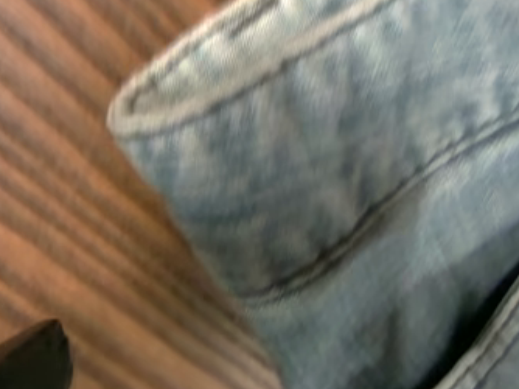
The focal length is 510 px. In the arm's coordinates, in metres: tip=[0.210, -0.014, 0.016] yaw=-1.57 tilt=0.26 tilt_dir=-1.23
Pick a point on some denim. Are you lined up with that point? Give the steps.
Denim: pixel (460, 142)
Going straight down, the gripper lands at: (275, 276)
Offset right in the image: about 0.044 m
Offset up in the image: about 0.029 m
Image right, in the arm's axes = (cos(yaw), sin(yaw)) = (cos(-1.57), sin(-1.57)) = (0.001, -1.000)
Image up, in the arm's axes = (-sin(yaw), cos(yaw)) = (1.000, 0.001)
Move = offset right * image right + offset up * image up = 0.044 * (0.001, -1.000) + 0.029 * (1.000, 0.001) = (0.029, -0.044) m
Goal = tip + move = (0.210, -0.014) + (0.029, -0.044) = (0.239, -0.058) m
Distance to move = sqrt(0.029^2 + (-0.044)^2) = 0.053 m
Lined up (within 0.02 m)? 0.053 >= 0.02, so no
